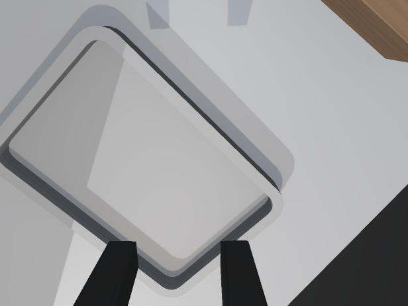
What is the depth value of point x=108, y=143 in millimeters? 210 millimetres
What is the true 3D distance from the tray seen at x=132, y=162 to point x=253, y=49 in millimeters? 101 millimetres
Let me check the distance from point x=88, y=4 to point x=367, y=77. (Unit: millimeters) 165 millimetres
distance camera the tray seen at x=132, y=162
(Unit: millimeters) 215 millimetres
Under 90 millimetres from the camera, point x=88, y=4? Answer yes or no. no
Which sits further from the lens, point x=127, y=238 or point x=367, y=77? point x=127, y=238
How far does point x=127, y=238 sit from point x=108, y=143 in millimeters? 70 millimetres
How far off is point x=181, y=172 from whoever took this picture in millimeters? 218 millimetres
